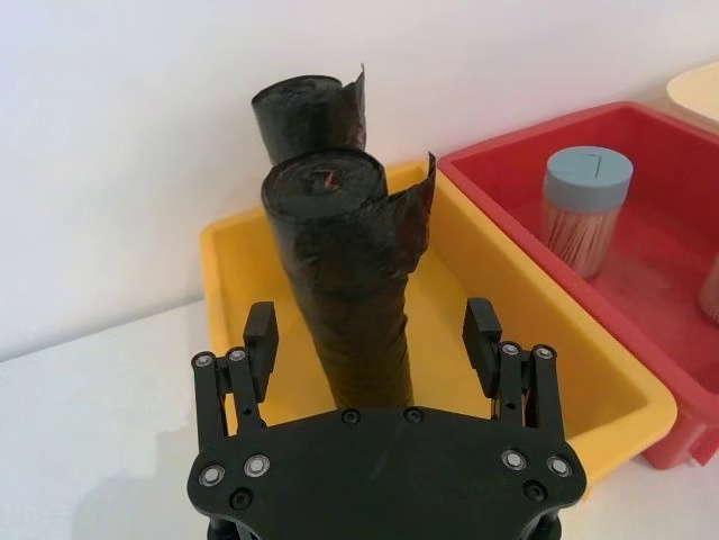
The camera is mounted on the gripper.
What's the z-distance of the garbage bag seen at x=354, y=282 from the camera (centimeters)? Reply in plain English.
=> The estimated depth of the garbage bag seen at x=354, y=282 from the camera is 16.0 cm.
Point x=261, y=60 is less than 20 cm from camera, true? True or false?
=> False
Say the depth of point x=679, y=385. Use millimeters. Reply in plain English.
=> Along the camera's viewing axis, point x=679, y=385 is 187 mm out.
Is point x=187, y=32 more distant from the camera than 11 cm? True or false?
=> True
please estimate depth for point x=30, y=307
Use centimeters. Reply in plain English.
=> Point x=30, y=307 is at a depth of 32.5 cm.
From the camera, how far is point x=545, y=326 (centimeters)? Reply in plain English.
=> The range from the camera to point x=545, y=326 is 23.8 cm.
